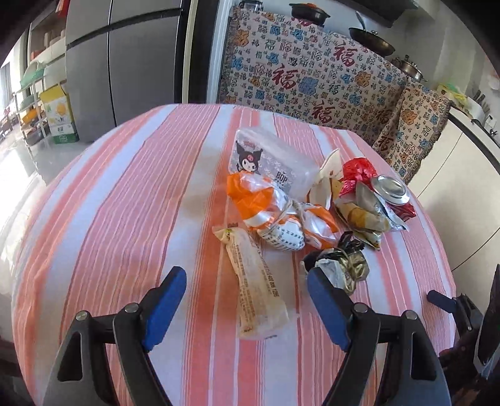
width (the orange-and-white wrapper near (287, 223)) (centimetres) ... 4
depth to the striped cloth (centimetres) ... 16
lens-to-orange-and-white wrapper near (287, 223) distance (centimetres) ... 14
